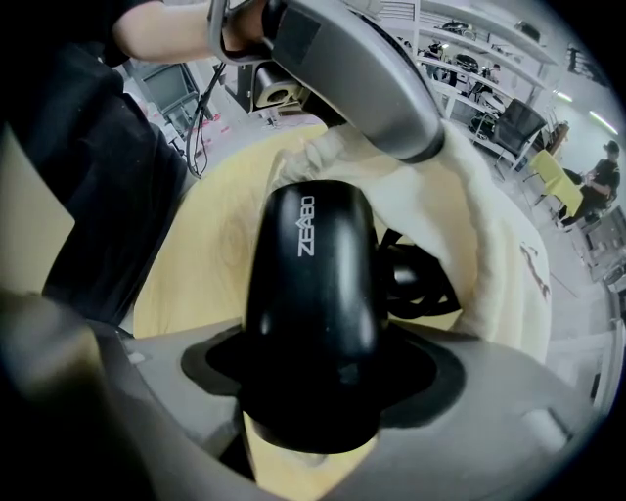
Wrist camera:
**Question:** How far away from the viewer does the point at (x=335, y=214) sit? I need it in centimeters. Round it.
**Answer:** 10 centimeters

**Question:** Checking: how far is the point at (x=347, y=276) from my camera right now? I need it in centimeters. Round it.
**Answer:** 9 centimeters

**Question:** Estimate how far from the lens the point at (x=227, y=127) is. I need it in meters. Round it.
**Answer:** 1.99 meters

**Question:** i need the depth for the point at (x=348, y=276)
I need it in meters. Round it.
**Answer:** 0.09 meters

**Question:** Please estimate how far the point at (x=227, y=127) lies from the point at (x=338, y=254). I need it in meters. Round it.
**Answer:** 3.24 meters

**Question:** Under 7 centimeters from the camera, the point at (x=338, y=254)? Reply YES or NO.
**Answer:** NO

